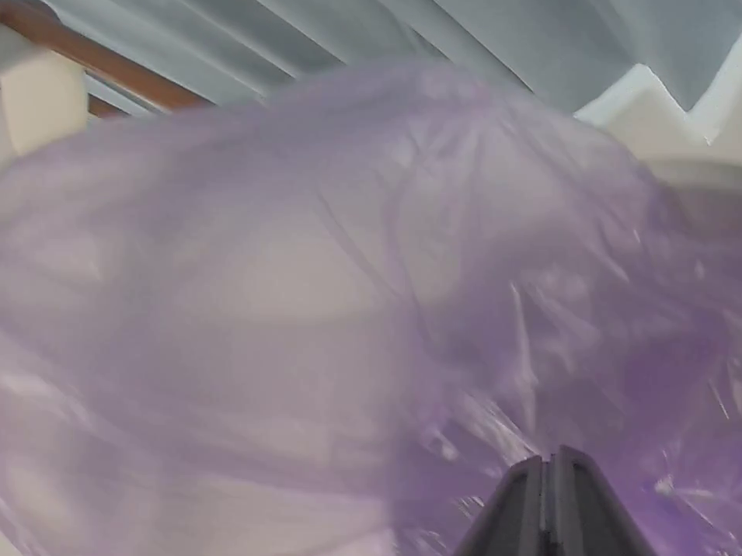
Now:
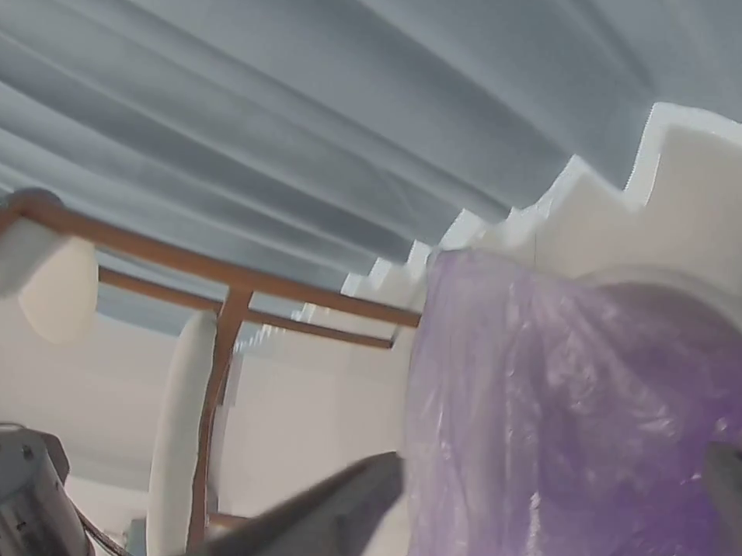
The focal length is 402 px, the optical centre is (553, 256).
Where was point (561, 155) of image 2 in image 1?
[624, 59]
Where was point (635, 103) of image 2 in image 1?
[733, 16]
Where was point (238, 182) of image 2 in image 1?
[257, 28]
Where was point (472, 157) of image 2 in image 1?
[518, 33]
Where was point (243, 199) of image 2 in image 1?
[260, 48]
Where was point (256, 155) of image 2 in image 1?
out of view
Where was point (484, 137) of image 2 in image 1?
[538, 12]
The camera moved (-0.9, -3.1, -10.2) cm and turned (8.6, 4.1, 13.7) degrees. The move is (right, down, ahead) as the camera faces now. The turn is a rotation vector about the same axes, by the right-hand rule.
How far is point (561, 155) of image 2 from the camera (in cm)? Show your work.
Same point in image 1: (624, 59)
Lens distortion: too large to triangulate
Estimated depth: about 64.2 cm
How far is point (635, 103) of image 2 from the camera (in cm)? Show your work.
Same point in image 1: (733, 16)
Lens distortion: too large to triangulate
Estimated depth: about 54.0 cm
